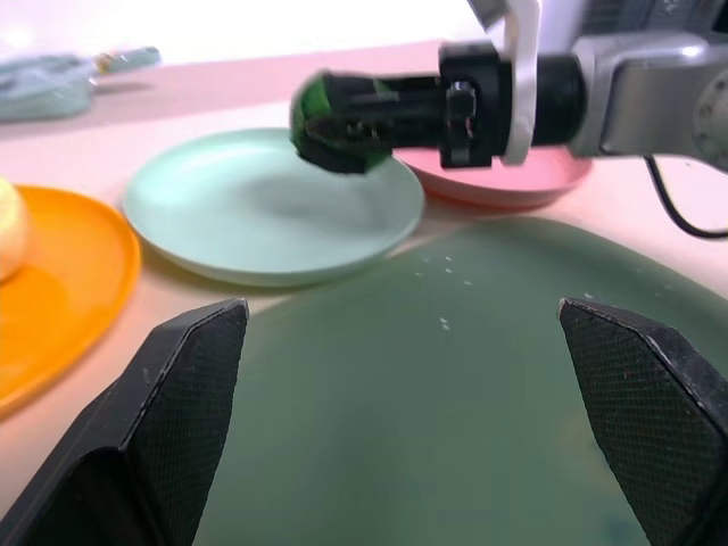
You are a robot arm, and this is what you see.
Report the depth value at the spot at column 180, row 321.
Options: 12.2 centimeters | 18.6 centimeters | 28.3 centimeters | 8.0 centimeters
8.0 centimeters
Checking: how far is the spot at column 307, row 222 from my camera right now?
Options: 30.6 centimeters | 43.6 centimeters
30.6 centimeters
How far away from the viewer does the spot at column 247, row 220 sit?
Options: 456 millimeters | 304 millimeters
304 millimeters
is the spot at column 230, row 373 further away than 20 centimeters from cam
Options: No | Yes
No
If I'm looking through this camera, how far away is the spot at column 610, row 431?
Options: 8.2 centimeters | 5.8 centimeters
8.2 centimeters
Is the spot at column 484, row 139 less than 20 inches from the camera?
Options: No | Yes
Yes
